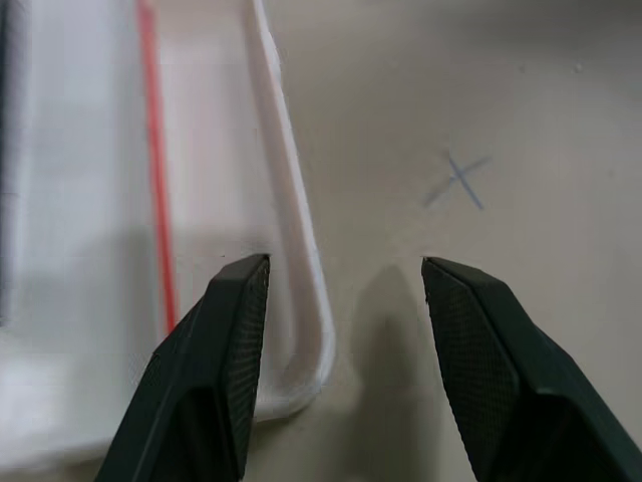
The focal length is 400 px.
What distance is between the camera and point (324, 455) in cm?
9.3

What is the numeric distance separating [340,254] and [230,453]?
0.06 meters

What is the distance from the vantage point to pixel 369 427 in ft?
0.31

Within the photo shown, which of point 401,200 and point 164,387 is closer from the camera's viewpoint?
point 164,387

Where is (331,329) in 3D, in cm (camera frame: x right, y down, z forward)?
(0.3, 2.3, 10.2)

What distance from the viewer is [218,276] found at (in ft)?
0.26

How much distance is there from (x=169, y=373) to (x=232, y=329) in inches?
0.47

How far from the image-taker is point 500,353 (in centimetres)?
6.3

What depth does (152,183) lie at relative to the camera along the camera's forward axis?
4.89 inches

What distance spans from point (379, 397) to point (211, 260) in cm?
6.0

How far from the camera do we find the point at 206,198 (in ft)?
0.41

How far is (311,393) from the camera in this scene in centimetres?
9.6

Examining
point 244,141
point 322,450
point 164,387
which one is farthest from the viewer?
point 244,141

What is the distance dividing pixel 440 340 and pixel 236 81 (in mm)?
111

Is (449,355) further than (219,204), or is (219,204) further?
(219,204)

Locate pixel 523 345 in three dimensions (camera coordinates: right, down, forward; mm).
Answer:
(32, 17, 63)

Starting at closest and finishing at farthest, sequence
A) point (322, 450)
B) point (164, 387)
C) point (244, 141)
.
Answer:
1. point (164, 387)
2. point (322, 450)
3. point (244, 141)

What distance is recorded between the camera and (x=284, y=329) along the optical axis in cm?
10.6

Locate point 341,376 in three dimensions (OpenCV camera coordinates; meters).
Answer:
(0.005, 0.034, 0.100)

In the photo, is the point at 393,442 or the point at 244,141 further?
the point at 244,141

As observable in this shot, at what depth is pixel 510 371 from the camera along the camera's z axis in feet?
0.20
